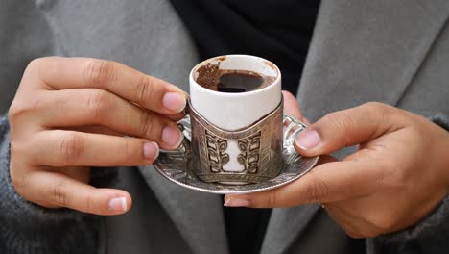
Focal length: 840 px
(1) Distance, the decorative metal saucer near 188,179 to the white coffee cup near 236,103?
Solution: 6 cm
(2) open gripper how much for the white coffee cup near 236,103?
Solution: 6 cm
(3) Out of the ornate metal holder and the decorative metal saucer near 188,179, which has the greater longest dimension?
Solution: the decorative metal saucer
